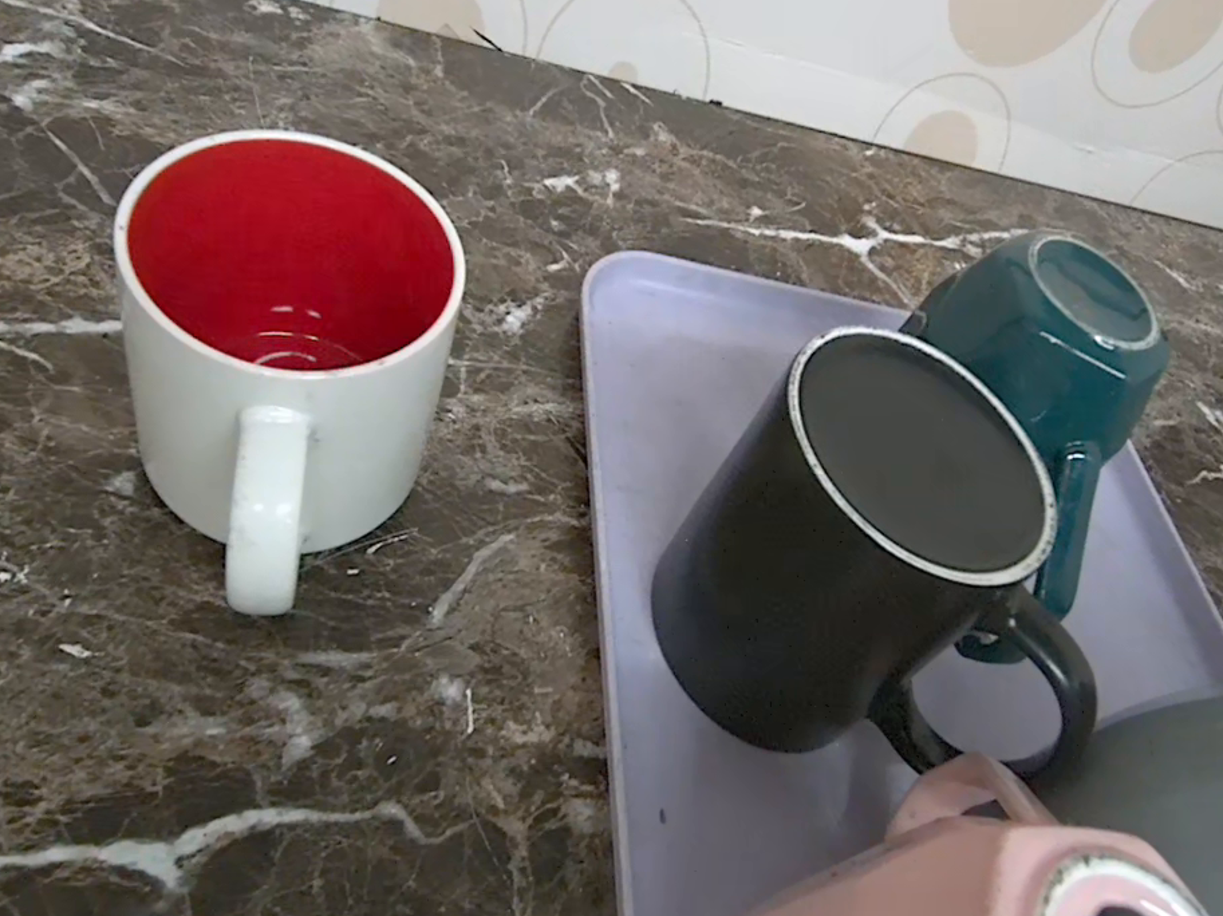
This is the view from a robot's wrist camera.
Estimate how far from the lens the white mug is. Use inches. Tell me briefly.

Roughly 8.1 inches.

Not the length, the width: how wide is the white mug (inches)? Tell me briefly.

It's about 3.1 inches across.

